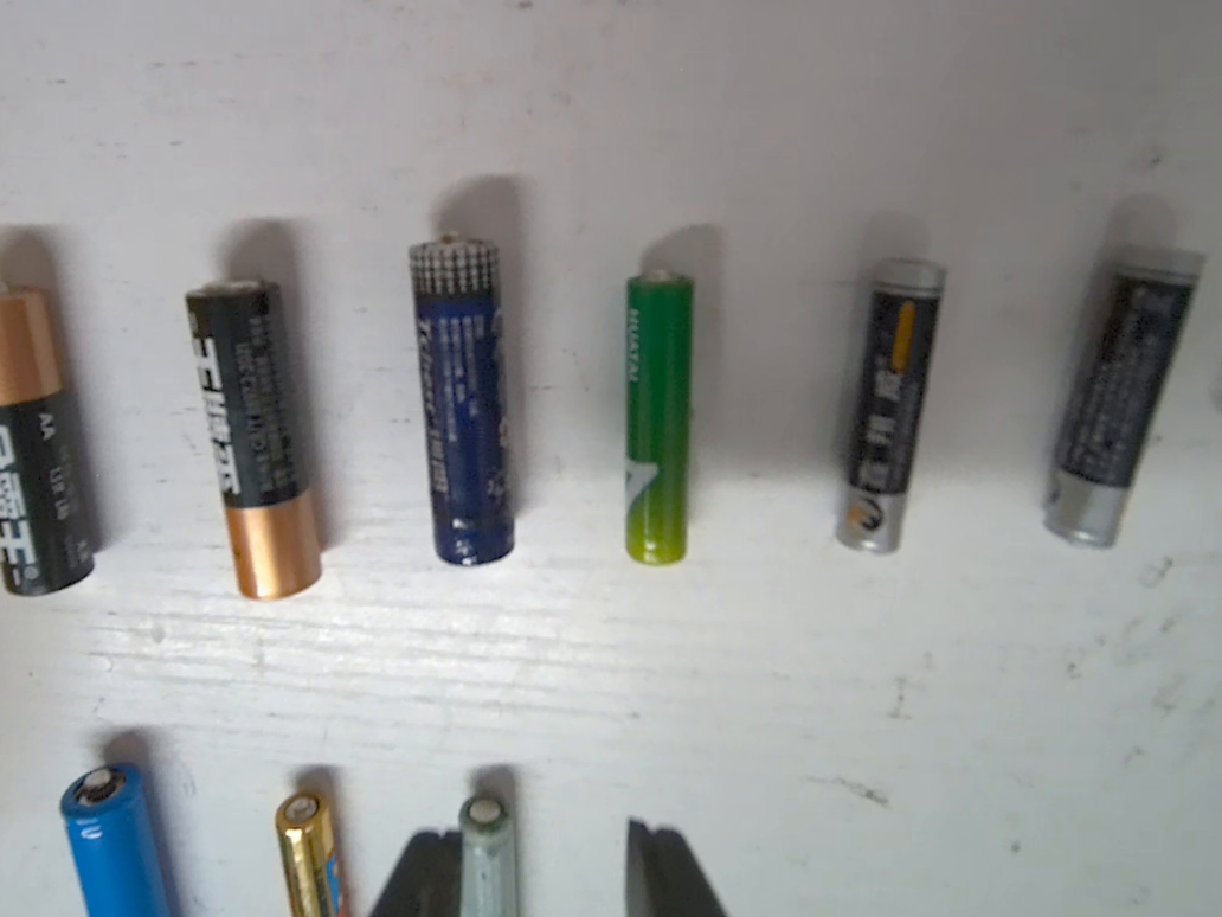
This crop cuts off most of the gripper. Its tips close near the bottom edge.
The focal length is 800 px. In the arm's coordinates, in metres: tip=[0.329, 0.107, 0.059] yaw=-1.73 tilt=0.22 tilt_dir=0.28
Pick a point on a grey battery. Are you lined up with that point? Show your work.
Grey battery: at (487, 906)
Going straight down, the gripper lands at: (560, 645)
Offset right in the picture ≈ -0.013 m
Offset up in the picture ≈ -0.050 m
Picture right, in the arm's axes = (cos(yaw), sin(yaw)) = (cos(-1.73), sin(-1.73)) = (-0.159, -0.987)
Picture up, in the arm's axes = (-sin(yaw), cos(yaw)) = (0.987, -0.159)
Move = offset right × picture right + offset up × picture up = -0.013 × (-0.159, -0.987) + (-0.050) × (0.987, -0.159) = (-0.047, 0.021) m
Goal = tip + move = (0.329, 0.107) + (-0.047, 0.021) = (0.282, 0.128) m
Distance to move = √((-0.047)² + 0.021²) = 0.051 m
Lined up (within 0.02 m)? 0.051 ≥ 0.02, so no
